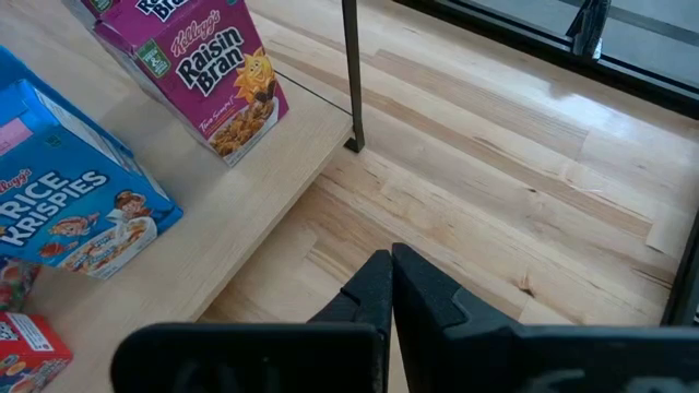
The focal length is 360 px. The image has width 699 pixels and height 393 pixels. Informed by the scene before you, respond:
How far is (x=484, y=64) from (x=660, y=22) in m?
0.186

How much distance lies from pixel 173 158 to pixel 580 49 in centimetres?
38.9

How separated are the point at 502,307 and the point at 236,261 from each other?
208 millimetres

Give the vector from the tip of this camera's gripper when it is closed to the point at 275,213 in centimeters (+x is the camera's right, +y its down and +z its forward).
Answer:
(-7.2, -0.7, 16.4)

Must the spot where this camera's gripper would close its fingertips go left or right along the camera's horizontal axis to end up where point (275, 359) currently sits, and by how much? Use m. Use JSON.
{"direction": "left", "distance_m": 0.019}

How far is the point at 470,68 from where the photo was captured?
0.372 meters

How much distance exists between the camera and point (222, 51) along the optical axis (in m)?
0.221

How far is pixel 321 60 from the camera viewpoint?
390 mm

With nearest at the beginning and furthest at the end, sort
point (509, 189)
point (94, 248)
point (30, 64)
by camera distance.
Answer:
point (94, 248)
point (509, 189)
point (30, 64)

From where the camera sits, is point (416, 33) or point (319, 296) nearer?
point (319, 296)

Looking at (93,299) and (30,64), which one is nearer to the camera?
(93,299)

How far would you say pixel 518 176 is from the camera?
32.1 cm

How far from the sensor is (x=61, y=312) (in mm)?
254

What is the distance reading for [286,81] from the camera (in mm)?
324

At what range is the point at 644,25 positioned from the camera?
365 mm

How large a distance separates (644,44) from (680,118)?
0.278 ft

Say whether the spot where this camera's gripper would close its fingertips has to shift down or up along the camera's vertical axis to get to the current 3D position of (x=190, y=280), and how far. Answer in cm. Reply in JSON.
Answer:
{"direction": "down", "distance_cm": 4.1}

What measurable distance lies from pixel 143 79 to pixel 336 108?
14.9 centimetres

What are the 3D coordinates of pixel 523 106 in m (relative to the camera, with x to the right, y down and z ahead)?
(0.166, -0.091, 0.349)

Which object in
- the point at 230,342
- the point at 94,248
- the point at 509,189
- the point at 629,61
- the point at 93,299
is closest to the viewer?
the point at 230,342

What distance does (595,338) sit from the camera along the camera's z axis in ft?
0.115

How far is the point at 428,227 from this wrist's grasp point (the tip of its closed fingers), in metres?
0.206

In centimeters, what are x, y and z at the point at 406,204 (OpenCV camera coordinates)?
(4.6, 0.6, 31.8)

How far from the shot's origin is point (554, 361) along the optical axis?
3.6 centimetres

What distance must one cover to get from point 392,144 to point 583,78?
8.20 inches

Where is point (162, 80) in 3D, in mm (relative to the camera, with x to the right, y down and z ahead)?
(-110, -67, 199)

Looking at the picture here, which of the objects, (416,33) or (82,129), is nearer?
(82,129)
